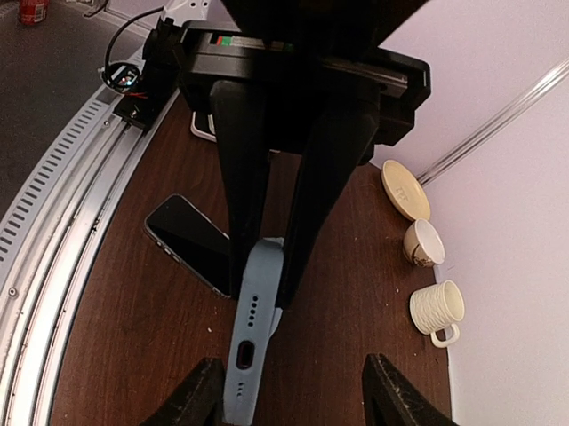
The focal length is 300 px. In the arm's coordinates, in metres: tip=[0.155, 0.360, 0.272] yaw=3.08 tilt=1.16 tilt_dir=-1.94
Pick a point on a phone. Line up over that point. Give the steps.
Phone: pixel (180, 230)
Where the gripper would land: (157, 385)
Offset right in the image ≈ -0.004 m
Offset up in the image ≈ 0.193 m
Image right, in the arm's axes = (cos(yaw), sin(yaw)) = (cos(3.08), sin(3.08)) = (-0.998, 0.062)
Image up, in the arm's axes = (-sin(yaw), cos(yaw)) = (-0.062, -0.998)
Move = offset right × image right + offset up × image up = -0.004 × (-0.998, 0.062) + 0.193 × (-0.062, -0.998) = (-0.008, -0.193) m
New position = tip + move = (0.155, 0.360) + (-0.008, -0.193) = (0.147, 0.167) m
Distance to move = √((-0.008)² + (-0.193)²) = 0.193 m
Lined up already (within 0.02 m)? 0.193 ≥ 0.02, so no
